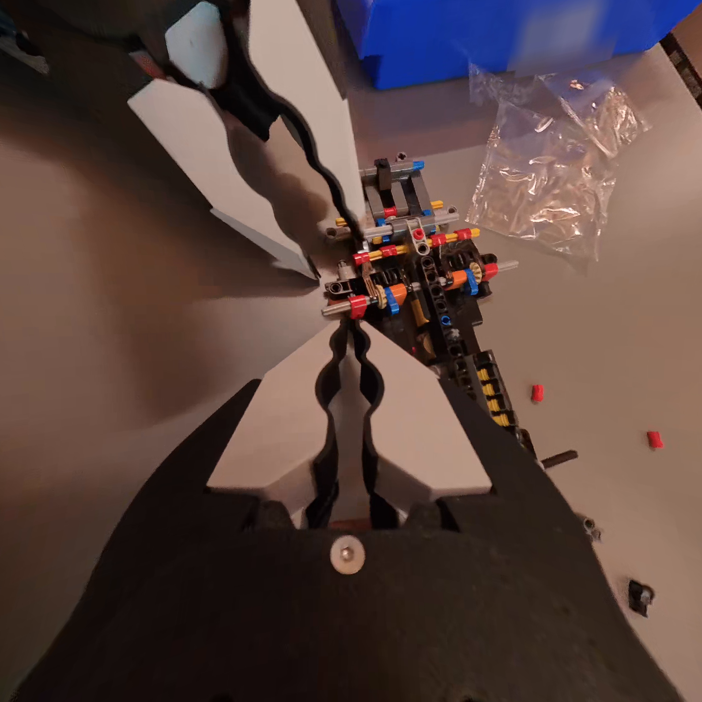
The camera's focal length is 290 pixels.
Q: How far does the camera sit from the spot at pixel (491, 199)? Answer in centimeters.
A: 20.8 cm
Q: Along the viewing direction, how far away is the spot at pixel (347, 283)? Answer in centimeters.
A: 16.6 cm
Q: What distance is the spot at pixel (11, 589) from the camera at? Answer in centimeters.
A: 13.3 cm
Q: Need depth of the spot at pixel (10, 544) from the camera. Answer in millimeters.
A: 136 mm
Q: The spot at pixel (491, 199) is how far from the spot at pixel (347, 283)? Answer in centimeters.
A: 13.0 cm
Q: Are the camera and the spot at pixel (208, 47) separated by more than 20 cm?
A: no
